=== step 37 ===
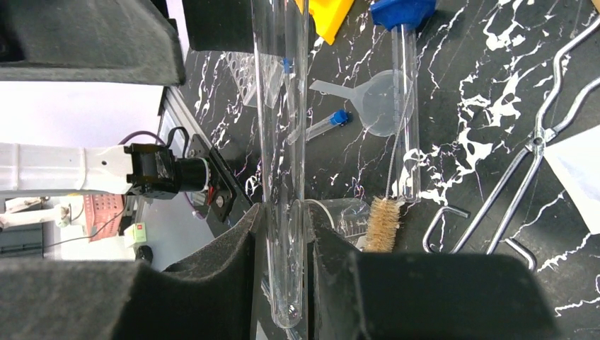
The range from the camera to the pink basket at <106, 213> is 94.2cm.
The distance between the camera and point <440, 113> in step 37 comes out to 26.0cm.
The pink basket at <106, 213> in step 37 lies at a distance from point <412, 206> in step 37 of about 97.1cm.
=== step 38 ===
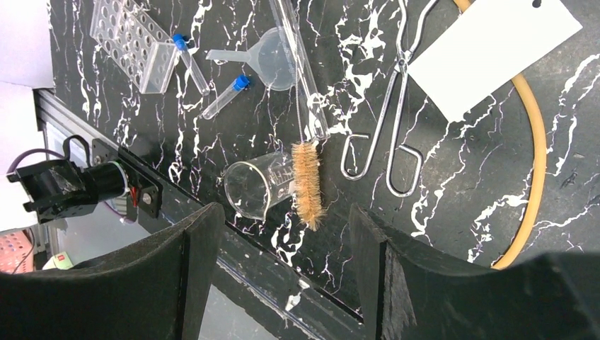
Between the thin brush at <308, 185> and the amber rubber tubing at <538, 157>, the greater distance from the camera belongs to the thin brush.
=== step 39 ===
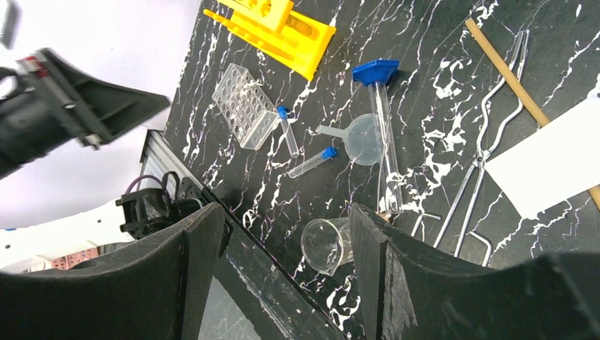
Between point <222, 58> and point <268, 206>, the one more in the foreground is point <268, 206>.
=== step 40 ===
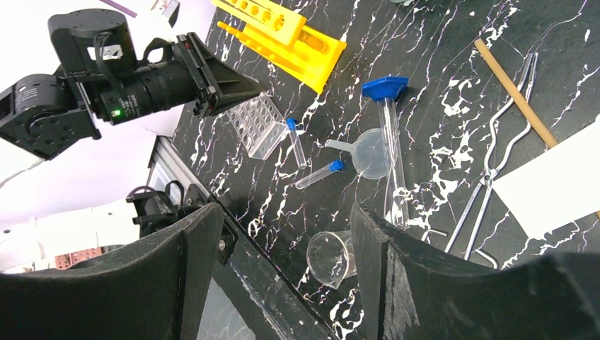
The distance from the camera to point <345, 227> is 40.9cm.
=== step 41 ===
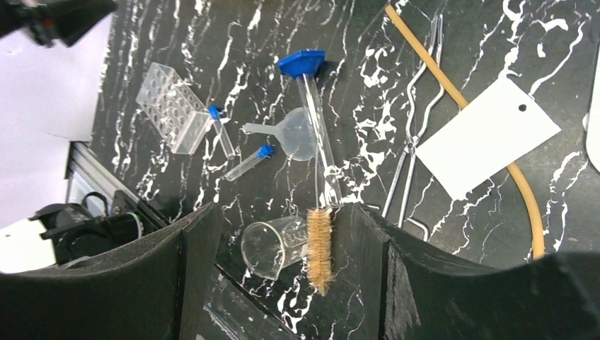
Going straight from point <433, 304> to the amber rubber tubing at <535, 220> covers 24.7cm.
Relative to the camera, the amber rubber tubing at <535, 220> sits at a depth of 24.6cm.
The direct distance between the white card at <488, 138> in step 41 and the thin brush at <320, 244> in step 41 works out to 19.1cm.
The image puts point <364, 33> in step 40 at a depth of 41.2cm.
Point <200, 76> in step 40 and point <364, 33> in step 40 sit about 22.3cm from each other.
